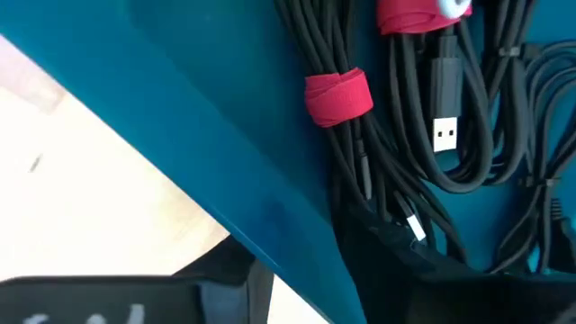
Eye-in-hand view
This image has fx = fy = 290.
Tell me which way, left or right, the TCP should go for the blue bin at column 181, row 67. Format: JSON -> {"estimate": "left"}
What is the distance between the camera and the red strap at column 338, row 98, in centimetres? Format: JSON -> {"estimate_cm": 10.2}
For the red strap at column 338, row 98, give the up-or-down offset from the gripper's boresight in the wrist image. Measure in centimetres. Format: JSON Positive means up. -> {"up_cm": 4.1}
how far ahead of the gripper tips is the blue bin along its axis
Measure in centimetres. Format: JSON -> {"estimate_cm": 2.4}
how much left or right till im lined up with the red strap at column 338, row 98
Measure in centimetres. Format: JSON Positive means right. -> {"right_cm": 0.7}
